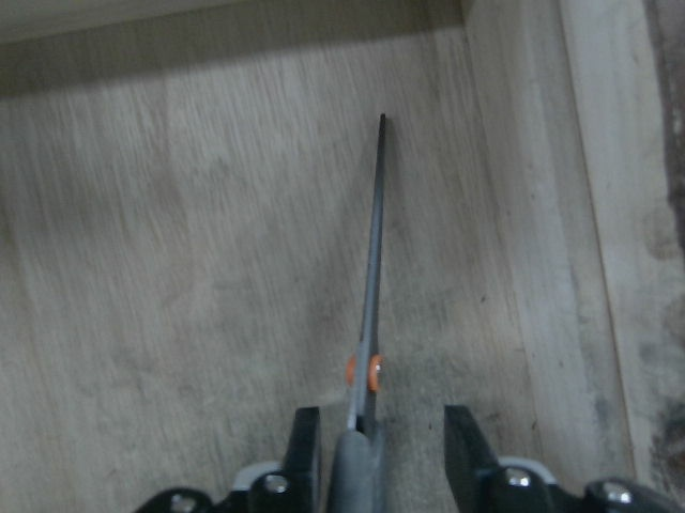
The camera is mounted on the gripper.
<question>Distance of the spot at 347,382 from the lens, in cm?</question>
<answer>Its depth is about 16.6cm.</answer>
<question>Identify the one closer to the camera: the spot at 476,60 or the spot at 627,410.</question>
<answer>The closer one is the spot at 627,410.</answer>
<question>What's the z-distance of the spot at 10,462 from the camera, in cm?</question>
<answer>Estimated at 15.5cm.</answer>
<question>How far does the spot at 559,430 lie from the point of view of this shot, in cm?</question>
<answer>Maybe 16.2cm.</answer>
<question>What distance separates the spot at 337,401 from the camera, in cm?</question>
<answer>About 16.6cm from the camera.</answer>
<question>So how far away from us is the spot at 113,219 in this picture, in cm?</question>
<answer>Maybe 15.3cm.</answer>
